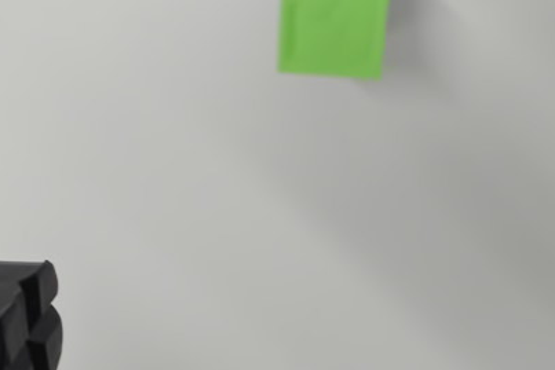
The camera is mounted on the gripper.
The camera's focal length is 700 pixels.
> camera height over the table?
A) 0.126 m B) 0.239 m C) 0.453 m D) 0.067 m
C
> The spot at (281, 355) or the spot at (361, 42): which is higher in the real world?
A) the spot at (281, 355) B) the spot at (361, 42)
B
